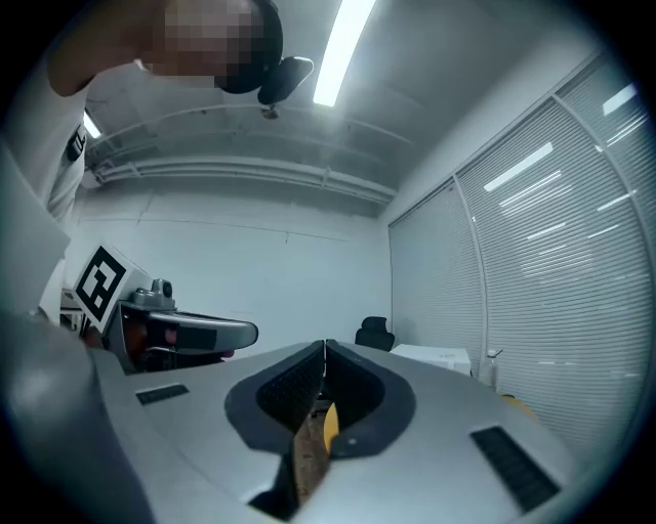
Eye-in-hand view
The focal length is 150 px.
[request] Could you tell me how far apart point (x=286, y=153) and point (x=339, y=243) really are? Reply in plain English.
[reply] Approximately 152 centimeters.
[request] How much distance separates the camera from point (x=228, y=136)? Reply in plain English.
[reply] Point (x=228, y=136) sits about 165 centimeters away.
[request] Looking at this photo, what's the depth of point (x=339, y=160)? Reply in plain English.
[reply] Looks like 211 centimeters.
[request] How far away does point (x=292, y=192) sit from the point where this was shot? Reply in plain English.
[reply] The depth is 214 centimeters.
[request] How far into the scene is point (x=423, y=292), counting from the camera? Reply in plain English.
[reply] The camera is 137 centimeters from point (x=423, y=292).
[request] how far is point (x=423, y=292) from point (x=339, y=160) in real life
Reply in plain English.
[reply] It comes to 215 centimeters.
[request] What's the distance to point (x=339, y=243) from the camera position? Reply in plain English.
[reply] Depth: 212 centimeters.
